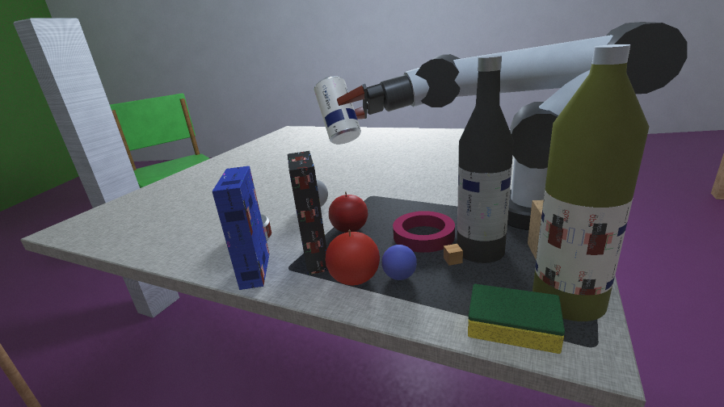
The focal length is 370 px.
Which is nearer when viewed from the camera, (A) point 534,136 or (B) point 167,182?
(A) point 534,136

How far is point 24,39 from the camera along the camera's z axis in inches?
48.96

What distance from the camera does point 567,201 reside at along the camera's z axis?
1.346 feet

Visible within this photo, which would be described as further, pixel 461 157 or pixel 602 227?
pixel 461 157

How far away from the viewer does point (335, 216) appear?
0.683 metres

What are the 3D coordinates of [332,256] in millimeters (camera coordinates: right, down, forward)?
(-42, 76, 536)

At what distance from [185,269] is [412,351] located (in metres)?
0.419

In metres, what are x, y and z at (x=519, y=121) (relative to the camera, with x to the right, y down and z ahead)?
(0.256, -0.133, 0.606)

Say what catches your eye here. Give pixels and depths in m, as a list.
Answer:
- sponge [516, 318]: 0.427 m
- bottle [485, 170]: 0.524 m
- box [242, 226]: 0.537 m
- can [334, 113]: 0.723 m

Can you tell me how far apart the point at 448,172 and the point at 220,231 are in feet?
1.856

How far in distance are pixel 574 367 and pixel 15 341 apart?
2.181 meters

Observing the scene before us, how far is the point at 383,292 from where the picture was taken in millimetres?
543

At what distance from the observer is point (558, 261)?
17.41 inches

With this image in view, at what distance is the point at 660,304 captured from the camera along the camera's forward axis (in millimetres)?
1497

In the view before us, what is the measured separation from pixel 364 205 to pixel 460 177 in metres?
0.205

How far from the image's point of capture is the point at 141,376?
1398mm

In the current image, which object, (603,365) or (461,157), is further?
(461,157)

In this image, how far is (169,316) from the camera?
1698mm
